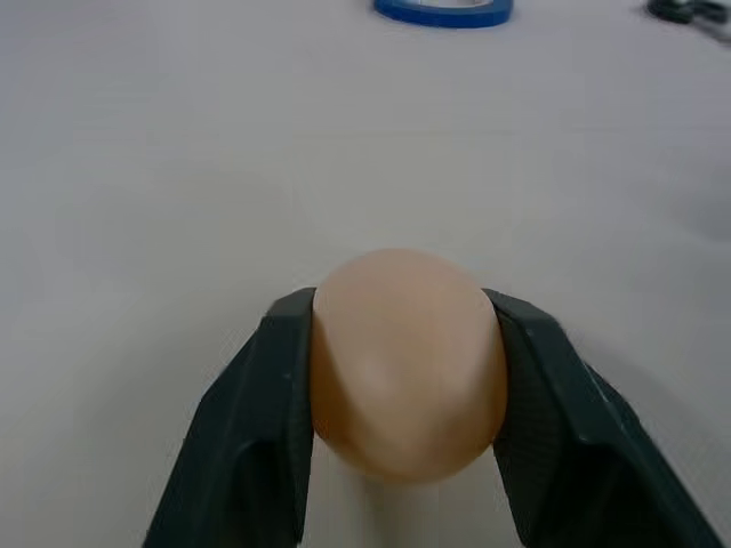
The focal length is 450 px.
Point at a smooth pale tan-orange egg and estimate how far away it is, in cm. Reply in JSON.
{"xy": [408, 359], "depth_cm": 7.2}
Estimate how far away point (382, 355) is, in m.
0.07
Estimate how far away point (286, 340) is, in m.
0.07
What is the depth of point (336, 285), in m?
0.09
